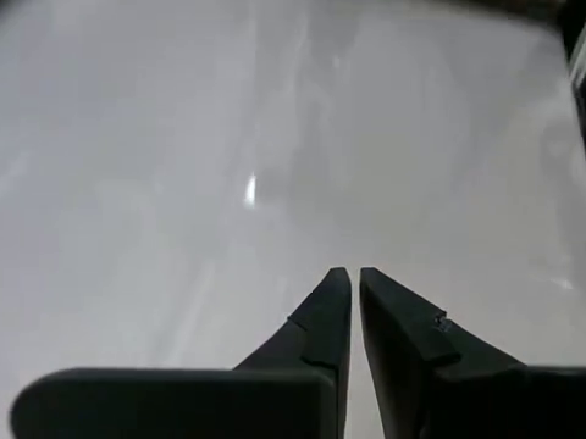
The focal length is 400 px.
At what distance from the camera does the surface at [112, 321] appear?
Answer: 0.316 meters
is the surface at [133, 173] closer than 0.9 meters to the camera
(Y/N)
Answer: Y
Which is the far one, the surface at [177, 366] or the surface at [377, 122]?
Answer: The surface at [377, 122]
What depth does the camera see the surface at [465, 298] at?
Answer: 0.365 meters
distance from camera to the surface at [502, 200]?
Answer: 0.428 meters
